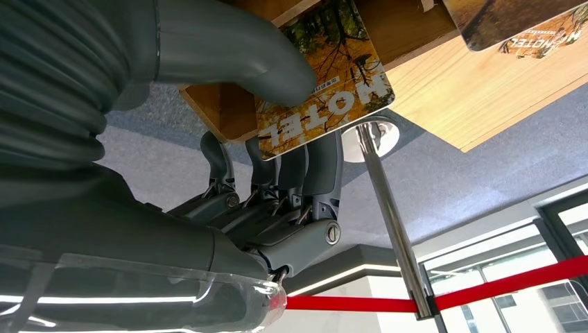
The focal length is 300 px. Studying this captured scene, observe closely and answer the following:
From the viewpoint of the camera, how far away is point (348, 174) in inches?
68.88

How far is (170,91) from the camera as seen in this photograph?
1138mm
